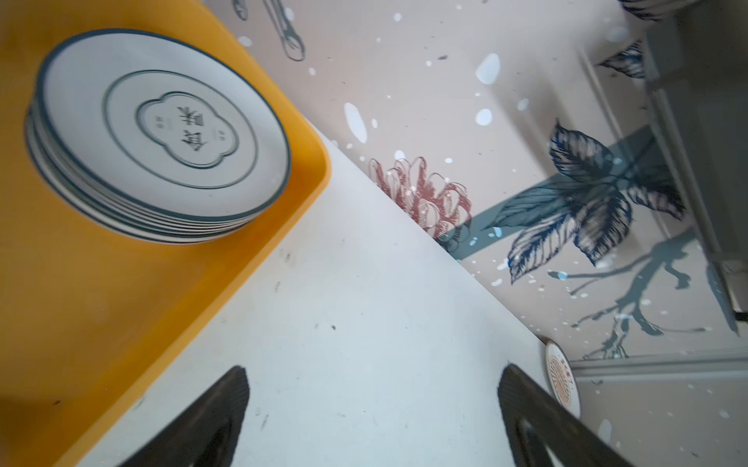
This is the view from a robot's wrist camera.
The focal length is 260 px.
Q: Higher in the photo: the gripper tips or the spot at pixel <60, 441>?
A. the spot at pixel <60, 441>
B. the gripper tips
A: B. the gripper tips
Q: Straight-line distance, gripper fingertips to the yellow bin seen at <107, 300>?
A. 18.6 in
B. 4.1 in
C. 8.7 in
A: C. 8.7 in
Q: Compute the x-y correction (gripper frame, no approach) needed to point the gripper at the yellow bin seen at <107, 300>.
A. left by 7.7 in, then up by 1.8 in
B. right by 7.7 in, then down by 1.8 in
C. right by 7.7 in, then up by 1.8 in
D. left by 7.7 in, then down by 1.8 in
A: D. left by 7.7 in, then down by 1.8 in
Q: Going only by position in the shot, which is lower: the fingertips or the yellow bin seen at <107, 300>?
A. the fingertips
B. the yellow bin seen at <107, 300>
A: A. the fingertips
